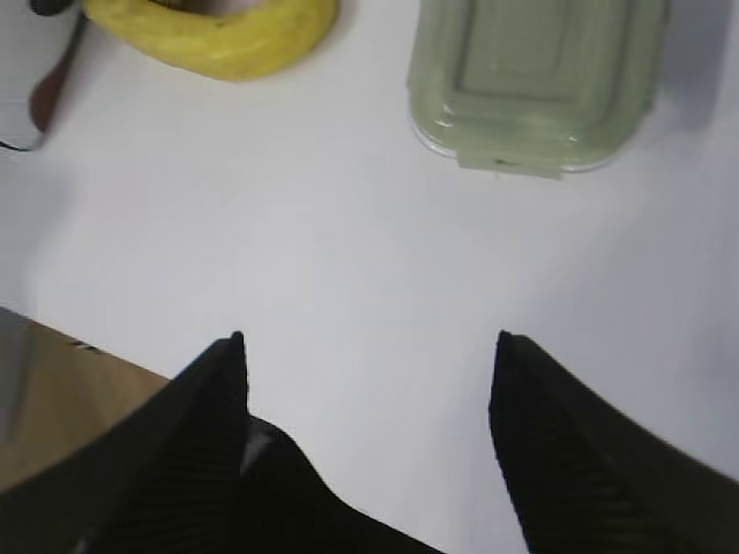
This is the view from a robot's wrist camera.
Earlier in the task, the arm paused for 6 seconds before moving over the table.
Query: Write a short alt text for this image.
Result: A robot gripper above a white table with a banana and a green container.
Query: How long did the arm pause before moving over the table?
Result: The arm paused for 6 seconds.
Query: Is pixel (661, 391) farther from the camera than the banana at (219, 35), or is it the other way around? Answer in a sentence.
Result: In terms of distance to the camera, between pixel (661, 391) and the banana at (219, 35) the larger belongs to the banana at (219, 35).
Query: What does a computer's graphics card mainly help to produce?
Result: Images on the screen
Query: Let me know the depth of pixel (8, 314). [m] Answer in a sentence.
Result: From the viewpoint of this photo, pixel (8, 314) is 0.433 m away.
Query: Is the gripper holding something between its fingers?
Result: No, nothing is between them.
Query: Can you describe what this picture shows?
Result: Two dark gripper fingers reach over a white surface with a yellow banana at the upper left and a pale green container at the top right.
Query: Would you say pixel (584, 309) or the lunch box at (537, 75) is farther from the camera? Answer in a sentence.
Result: Of the two, pixel (584, 309) and the lunch box at (537, 75), the farther is pixel (584, 309).
